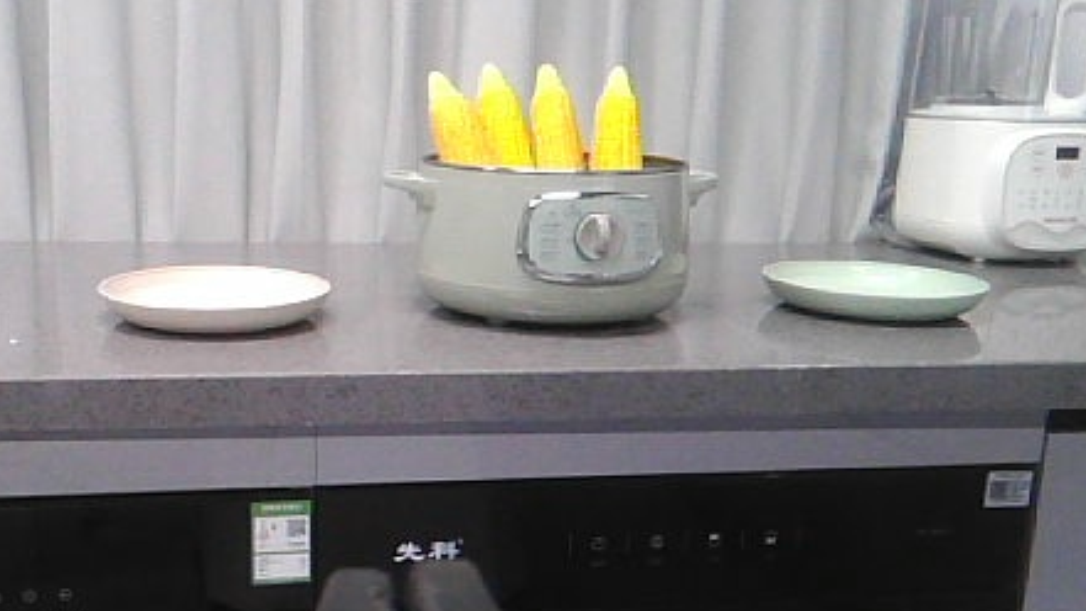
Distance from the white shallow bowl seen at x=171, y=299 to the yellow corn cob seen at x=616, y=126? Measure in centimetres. They're about 43cm apart.
